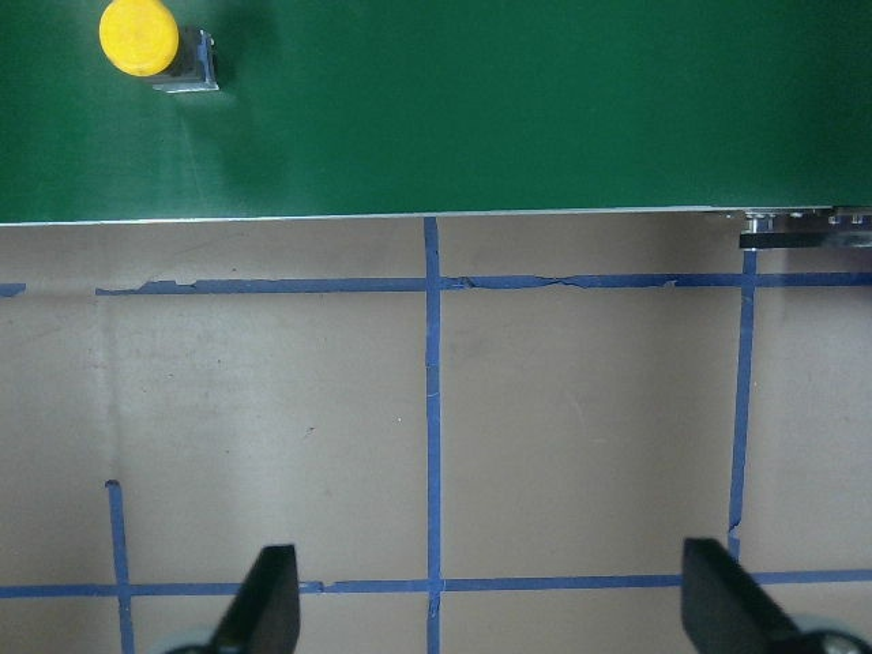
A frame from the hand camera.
(1) Quick sanity check: is the yellow button at [138, 27] closer than 10 centimeters to the end effector tips? Yes or no?
Solution: no
